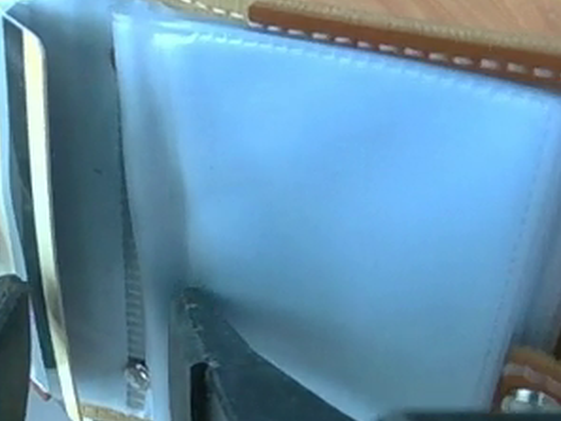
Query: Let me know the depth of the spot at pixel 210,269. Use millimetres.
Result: 131 mm.
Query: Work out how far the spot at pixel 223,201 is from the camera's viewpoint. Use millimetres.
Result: 120 mm.
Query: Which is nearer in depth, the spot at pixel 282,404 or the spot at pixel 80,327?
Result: The spot at pixel 282,404.
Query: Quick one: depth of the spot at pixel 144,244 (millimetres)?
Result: 133 mm.
